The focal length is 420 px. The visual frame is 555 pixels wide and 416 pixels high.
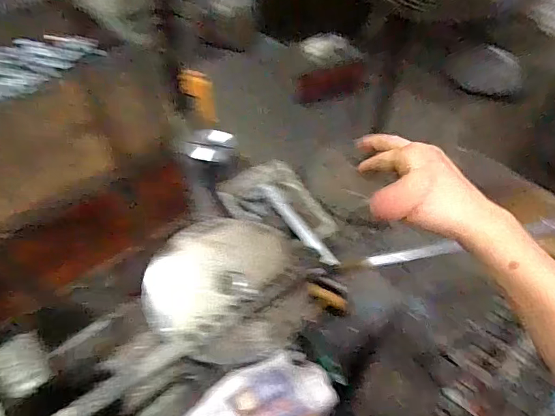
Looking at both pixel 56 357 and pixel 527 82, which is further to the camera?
pixel 527 82

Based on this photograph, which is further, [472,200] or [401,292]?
[401,292]

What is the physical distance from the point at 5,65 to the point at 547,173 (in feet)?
6.294

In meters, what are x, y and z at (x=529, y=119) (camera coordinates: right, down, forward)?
(1.152, -0.403, 1.925)

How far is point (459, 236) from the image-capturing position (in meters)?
0.333

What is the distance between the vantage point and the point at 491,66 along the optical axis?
1.966 metres

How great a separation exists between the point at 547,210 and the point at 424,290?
0.731 meters

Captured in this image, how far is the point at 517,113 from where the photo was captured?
195.8cm

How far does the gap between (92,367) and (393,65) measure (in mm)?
2069

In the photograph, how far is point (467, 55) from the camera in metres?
2.005

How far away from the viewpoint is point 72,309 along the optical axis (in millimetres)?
639

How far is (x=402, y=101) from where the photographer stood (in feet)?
7.178

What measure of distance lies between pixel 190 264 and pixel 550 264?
384mm

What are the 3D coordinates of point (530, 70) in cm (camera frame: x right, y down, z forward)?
(113.2, -61.3, 188.2)

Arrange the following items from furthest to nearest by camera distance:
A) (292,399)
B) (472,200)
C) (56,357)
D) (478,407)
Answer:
(478,407) → (292,399) → (56,357) → (472,200)

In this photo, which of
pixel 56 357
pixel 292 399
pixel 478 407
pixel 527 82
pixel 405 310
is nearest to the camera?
pixel 56 357

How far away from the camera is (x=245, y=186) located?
742 millimetres

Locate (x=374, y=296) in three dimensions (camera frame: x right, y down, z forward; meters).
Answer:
(0.331, 0.303, 1.437)

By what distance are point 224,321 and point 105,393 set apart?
141 millimetres

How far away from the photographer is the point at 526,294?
0.313 meters

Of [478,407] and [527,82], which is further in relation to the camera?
[527,82]

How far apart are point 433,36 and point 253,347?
79.68 inches

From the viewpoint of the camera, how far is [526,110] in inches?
75.99
